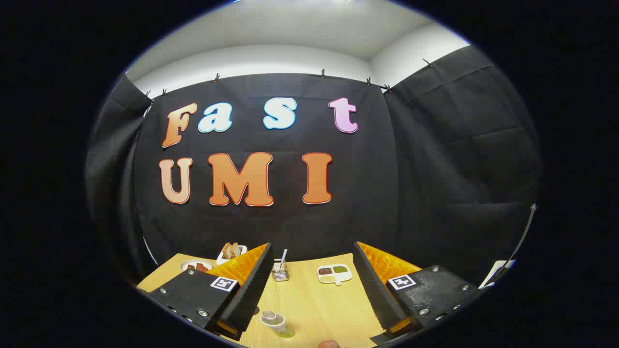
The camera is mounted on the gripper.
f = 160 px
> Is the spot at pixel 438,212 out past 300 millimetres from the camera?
Yes
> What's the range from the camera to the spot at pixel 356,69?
1051 millimetres
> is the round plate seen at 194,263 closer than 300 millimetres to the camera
No
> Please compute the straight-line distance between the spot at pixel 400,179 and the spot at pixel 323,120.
612 millimetres
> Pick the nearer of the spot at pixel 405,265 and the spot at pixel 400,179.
The spot at pixel 405,265
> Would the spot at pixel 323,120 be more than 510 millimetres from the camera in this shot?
Yes
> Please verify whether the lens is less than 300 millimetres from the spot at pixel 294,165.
No
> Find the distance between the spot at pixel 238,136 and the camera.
738 millimetres
